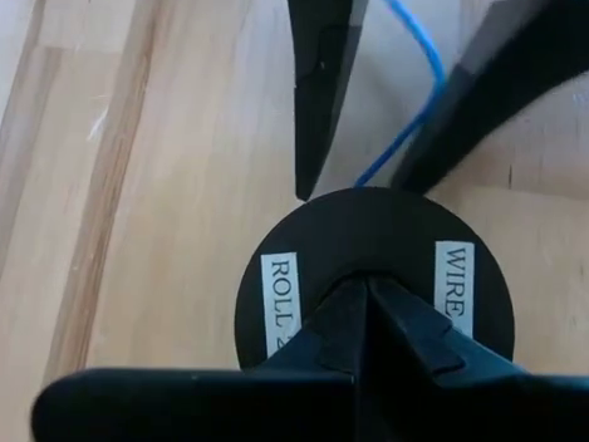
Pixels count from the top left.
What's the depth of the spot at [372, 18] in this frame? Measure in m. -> 0.149
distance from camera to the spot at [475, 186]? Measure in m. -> 0.132
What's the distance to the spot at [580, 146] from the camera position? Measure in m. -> 0.129
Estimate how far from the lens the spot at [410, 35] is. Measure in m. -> 0.146
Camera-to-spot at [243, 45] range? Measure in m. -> 0.155
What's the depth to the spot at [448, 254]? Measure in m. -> 0.102
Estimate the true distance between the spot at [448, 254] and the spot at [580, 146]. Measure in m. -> 0.071
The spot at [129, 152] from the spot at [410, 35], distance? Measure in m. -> 0.111
